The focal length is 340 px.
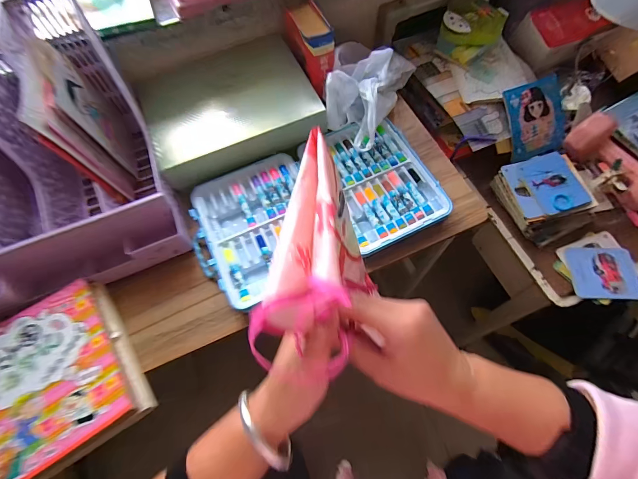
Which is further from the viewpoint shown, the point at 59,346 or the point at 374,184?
the point at 374,184

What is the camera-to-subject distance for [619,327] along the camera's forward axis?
3.289 feet

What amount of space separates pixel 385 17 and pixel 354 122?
29.0 centimetres

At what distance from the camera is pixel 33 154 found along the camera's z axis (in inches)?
21.62

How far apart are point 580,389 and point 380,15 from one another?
0.76 meters

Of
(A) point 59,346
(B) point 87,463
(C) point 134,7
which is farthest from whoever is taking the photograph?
(B) point 87,463

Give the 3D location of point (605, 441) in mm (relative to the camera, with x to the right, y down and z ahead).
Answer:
(215, 152, 254)

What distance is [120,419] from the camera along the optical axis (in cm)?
42.8

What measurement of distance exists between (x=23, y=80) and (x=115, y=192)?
18.1 centimetres

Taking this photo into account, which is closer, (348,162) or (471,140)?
(348,162)

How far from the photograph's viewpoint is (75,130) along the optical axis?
1.607 feet

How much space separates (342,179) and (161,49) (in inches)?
15.28

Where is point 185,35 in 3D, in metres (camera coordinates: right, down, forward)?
(-0.233, -0.356, 0.592)

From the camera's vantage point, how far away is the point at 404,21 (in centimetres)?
74.7

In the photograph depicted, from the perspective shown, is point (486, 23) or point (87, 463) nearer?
point (486, 23)

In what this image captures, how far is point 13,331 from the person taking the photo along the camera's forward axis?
479mm

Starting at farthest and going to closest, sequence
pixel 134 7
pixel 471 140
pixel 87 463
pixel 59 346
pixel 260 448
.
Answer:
pixel 87 463 → pixel 471 140 → pixel 134 7 → pixel 59 346 → pixel 260 448

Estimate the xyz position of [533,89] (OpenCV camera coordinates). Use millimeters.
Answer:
(456, -318, 717)

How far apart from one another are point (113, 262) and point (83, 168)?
156 millimetres

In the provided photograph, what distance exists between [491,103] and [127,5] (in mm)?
705

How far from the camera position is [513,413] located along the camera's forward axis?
0.847ft

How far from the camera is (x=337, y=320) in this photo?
0.848 ft

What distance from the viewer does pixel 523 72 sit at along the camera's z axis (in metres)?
0.76
